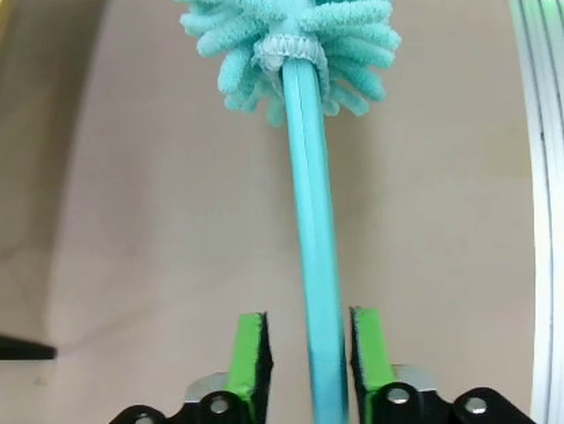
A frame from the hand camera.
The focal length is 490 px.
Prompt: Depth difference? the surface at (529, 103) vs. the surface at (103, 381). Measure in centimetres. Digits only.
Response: 15.5

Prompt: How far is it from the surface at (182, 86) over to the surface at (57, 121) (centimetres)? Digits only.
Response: 13.2

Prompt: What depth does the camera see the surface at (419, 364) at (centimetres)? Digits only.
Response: 35.4

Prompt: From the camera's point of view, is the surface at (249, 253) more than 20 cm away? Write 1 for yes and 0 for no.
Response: 1

